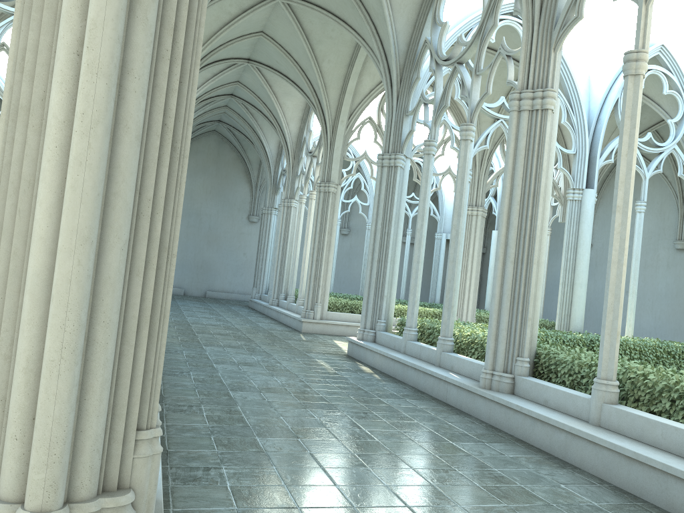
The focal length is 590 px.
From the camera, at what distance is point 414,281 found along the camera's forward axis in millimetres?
10173

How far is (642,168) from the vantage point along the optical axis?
1370 centimetres

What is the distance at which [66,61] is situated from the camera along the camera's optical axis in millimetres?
2135

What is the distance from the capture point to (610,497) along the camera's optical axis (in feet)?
15.5

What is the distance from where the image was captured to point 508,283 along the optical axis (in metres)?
7.23

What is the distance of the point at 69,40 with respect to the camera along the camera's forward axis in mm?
2138

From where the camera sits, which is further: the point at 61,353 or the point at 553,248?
the point at 553,248

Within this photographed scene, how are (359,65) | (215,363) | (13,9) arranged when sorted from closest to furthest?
(215,363), (13,9), (359,65)

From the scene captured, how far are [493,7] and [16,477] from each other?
346 inches

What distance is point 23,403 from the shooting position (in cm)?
209

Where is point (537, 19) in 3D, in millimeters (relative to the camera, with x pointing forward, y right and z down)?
(7406, 2443, -2969)

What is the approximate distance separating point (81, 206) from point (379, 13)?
10469mm

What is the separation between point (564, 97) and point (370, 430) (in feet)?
32.5

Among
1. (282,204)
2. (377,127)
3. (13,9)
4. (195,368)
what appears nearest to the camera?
(195,368)

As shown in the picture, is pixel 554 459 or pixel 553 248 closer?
pixel 554 459

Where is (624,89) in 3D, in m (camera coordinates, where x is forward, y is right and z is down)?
(5.92, 2.82, -1.67)

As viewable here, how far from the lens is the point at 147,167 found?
231 cm

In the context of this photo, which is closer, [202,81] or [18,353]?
[18,353]

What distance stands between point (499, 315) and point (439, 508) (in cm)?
360

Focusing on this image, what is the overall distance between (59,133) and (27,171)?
20 cm

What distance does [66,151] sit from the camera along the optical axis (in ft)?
6.98

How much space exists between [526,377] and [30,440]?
19.4 ft

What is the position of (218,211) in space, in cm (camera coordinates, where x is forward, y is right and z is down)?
(2781, -579, -212)
